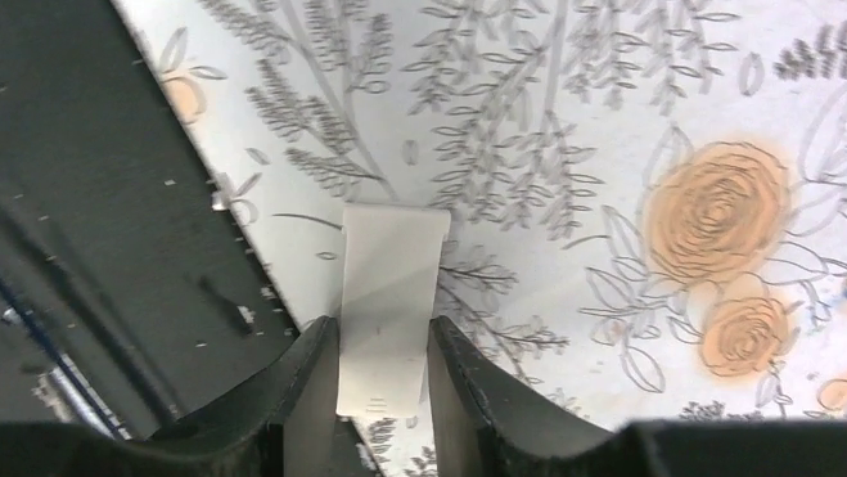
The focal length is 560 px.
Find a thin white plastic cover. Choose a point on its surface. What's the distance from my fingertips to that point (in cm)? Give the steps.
Where the fingertips would meet: pixel (382, 329), depth ≈ 14.9 cm
Thin white plastic cover: pixel (393, 234), depth ≈ 14.0 cm
Forward = object depth - fingertip depth = 14.0 - 14.9 = -0.9 cm
Right of the fingertips ≈ 0.3 cm
Down from the fingertips ≈ -2.5 cm
Straight-line distance = √(forward² + right² + down²) = √((-0.9)² + 0.3² + (-2.5)²) = 2.7 cm
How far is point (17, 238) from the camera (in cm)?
13.5
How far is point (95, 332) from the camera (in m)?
0.15
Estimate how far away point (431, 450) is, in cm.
16.9
